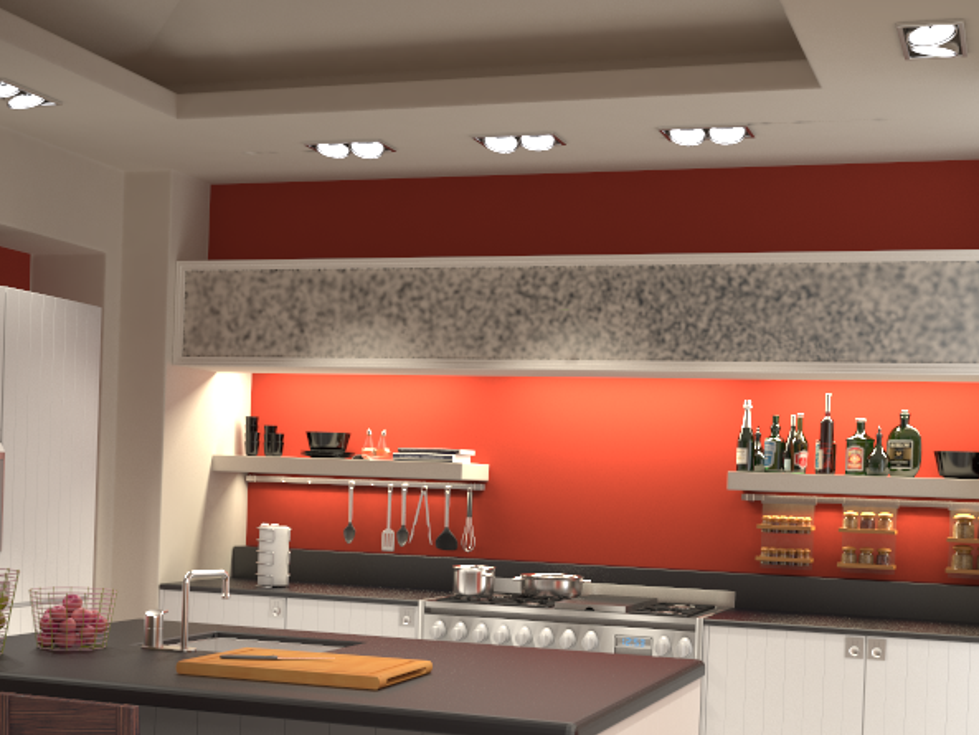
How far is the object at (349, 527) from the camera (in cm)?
756.4
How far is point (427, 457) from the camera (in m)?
7.256
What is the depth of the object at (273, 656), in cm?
390.0
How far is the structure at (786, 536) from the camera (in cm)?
685.2
